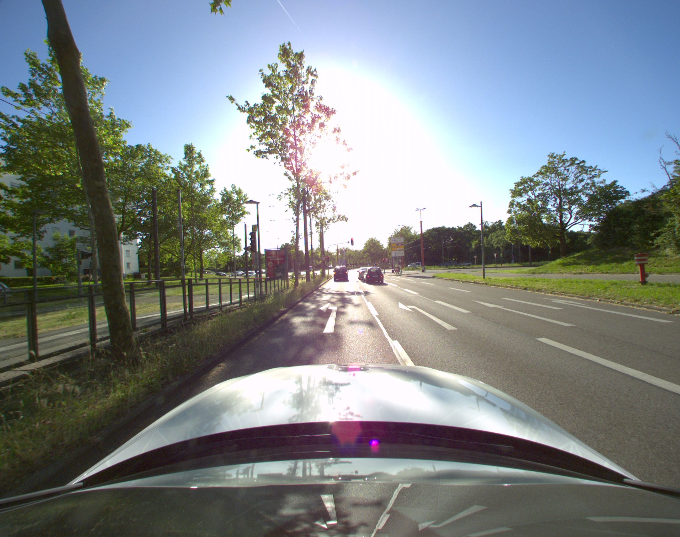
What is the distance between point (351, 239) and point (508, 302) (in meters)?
29.4

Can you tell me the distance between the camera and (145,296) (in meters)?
16.6

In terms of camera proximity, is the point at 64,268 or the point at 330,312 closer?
the point at 330,312

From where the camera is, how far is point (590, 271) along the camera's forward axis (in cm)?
1805

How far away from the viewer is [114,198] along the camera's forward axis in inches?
135

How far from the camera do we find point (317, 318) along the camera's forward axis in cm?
766

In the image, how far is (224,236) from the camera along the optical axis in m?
44.5

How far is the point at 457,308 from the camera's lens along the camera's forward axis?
9173 millimetres

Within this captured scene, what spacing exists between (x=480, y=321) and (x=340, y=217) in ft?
92.3

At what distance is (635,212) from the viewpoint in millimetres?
20413

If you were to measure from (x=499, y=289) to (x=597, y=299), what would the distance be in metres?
5.44

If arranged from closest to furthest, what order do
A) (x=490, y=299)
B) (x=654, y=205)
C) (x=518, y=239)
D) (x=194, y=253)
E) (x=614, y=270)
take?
(x=490, y=299) → (x=614, y=270) → (x=654, y=205) → (x=194, y=253) → (x=518, y=239)

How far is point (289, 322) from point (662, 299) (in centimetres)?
1133

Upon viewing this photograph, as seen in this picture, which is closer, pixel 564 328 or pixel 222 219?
pixel 564 328

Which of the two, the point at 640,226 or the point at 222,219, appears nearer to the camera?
the point at 640,226

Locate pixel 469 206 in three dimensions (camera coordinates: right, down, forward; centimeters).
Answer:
(1007, -481, 2047)

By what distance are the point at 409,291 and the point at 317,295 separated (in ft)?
18.8

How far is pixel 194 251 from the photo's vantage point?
2554 cm

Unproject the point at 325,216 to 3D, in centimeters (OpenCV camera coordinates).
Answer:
(-249, -650, 3350)

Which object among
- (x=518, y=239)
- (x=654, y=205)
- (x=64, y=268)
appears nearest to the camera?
(x=654, y=205)

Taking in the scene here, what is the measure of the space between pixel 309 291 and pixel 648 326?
1285 centimetres

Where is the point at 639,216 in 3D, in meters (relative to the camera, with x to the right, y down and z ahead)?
(22.57, -3.81, 19.48)

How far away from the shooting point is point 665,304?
7.43m
